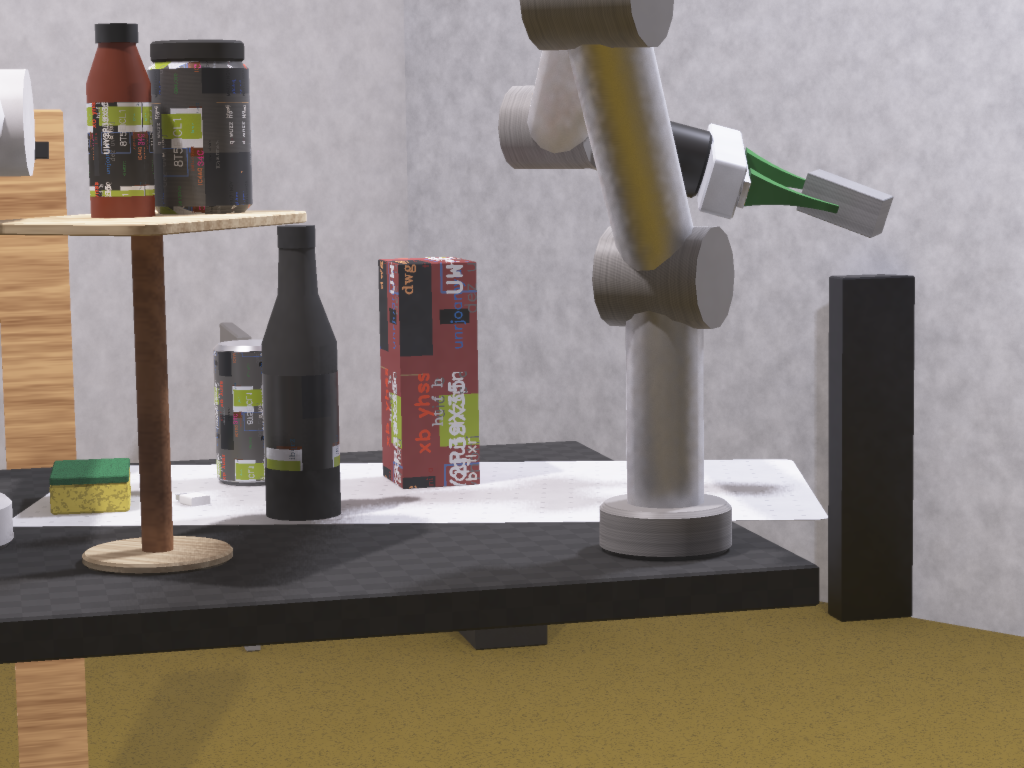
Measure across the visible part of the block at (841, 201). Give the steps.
Real span ~ 7.6 cm
Edge pixels: (803, 188), (886, 218)
Apparent span = sqrt((886 - 803)**2 + (218 - 188)**2) = 88 px
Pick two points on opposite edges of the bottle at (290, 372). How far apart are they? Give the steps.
Real span ~ 5.9 cm
Edge pixels: (262, 373), (337, 371)
Apparent span = sqrt((337 - 262)**2 + (373 - 371)**2) = 75 px
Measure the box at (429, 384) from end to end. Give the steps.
Real span ~ 19.5 cm
Edge pixels: (427, 258), (432, 486)
Apparent span = sqrt((432 - 427)**2 + (486 - 258)**2) = 228 px
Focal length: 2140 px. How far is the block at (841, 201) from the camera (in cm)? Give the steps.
Depth = focal length * real span / apparent span = 2140 * 7.6 / 88 = 184.8 cm
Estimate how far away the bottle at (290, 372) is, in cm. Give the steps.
Depth = focal length * real span / apparent span = 2140 * 5.9 / 75 = 168.3 cm
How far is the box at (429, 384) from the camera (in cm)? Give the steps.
Depth = focal length * real span / apparent span = 2140 * 19.5 / 228 = 183.0 cm
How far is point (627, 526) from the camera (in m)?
1.519
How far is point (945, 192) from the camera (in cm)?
493.9
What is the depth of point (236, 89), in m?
1.535
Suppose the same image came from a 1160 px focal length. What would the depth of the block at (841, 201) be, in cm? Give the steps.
Depth = focal length * real span / apparent span = 1160 * 7.6 / 88 = 100.2 cm
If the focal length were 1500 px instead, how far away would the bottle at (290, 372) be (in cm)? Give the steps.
Depth = focal length * real span / apparent span = 1500 * 5.9 / 75 = 118.0 cm
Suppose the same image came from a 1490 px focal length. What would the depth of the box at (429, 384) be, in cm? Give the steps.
Depth = focal length * real span / apparent span = 1490 * 19.5 / 228 = 127.4 cm
